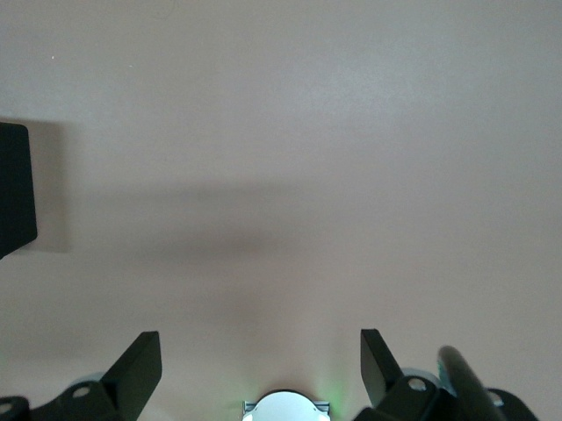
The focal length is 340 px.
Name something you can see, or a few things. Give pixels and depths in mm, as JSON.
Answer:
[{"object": "box", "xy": [13, 188], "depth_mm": 591}]

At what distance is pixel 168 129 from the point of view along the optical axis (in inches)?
24.13

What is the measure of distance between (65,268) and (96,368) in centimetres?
23.8

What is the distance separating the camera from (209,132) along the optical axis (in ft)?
2.004

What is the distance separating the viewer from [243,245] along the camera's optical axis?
0.656m

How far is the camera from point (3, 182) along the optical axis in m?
0.571

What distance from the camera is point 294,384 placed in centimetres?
72.3

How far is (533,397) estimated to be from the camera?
2.290 feet

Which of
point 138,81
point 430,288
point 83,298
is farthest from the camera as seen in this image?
point 83,298

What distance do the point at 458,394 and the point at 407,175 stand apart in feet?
1.748

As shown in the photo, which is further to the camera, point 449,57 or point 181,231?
point 181,231

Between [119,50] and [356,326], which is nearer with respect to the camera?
[119,50]

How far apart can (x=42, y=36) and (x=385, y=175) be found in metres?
0.652

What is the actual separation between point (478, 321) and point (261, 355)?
1.451 feet

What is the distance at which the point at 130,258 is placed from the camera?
0.676 m

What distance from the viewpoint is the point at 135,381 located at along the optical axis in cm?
12.4

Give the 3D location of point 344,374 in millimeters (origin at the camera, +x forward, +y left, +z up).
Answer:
(711, -129, -342)

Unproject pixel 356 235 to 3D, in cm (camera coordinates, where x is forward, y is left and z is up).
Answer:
(64.0, -13.7, -4.5)
